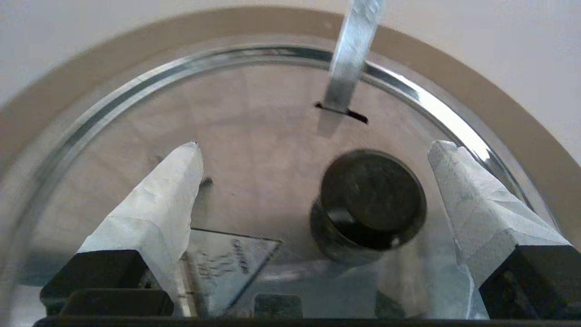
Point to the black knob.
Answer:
[370,199]

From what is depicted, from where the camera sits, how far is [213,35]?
0.593ft

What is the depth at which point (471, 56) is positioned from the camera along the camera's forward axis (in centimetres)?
21.0

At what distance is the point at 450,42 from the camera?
21.6cm

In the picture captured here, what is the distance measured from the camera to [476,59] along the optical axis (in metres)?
0.21

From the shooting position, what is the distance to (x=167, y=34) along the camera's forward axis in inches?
6.86

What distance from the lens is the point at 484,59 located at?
0.21 m
